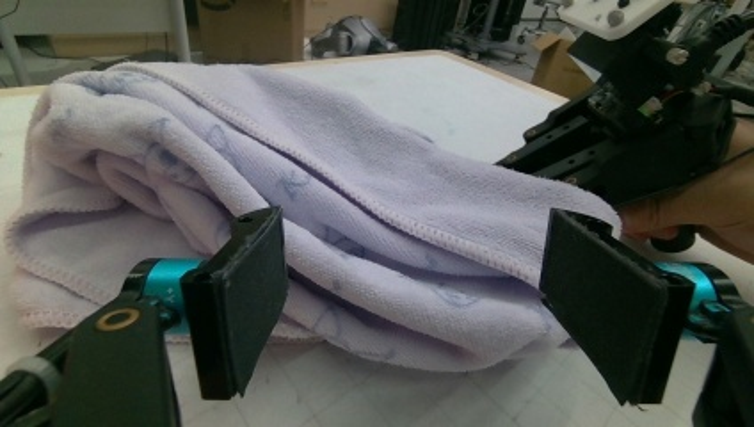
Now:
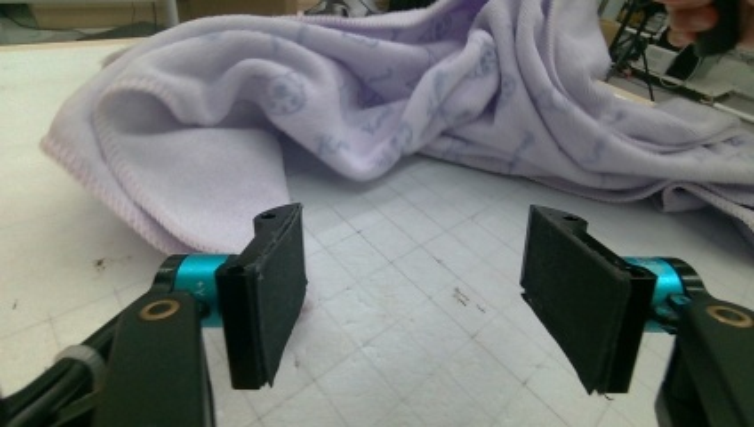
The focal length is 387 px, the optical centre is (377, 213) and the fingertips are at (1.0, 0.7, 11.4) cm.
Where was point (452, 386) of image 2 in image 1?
[444, 422]
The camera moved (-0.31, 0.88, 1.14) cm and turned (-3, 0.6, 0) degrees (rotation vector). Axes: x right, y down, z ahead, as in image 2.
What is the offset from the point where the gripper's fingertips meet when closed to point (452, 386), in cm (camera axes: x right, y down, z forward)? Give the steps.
In image 1: (444, 422)
Lens distortion: small
Corrected for the turn = (444, 422) rotated by (3, -0.6, 0) degrees = (438, 396)
Shift in x = 438 − 452 = -14 px
Pixels from centre = 438 − 377 = 61 px
Depth = (focal length × move right − pixels from centre × move ahead) ÷ shift = (387 × (-0.31) − 61 × 1.14) ÷ (-14) = (-119.97 − 69.54) ÷ (-14) = -189.51 ÷ (-14) = 13.5 cm
Right of the camera = (x − centre x) × depth ÷ focal length = (452 − 377) × 13.5 ÷ 387 = 2.6 cm
Down from the camera = (y − centre y) × depth ÷ focal length = (386 − 213) × 13.5 ÷ 387 = 6.0 cm
Offset = (right, down, depth) − fingertips = (2.6, 6.0, 13.5) − (1.0, 0.7, 11.4) = (1.6, 5.3, 2.1) cm
Is that point where the fingertips would close? no
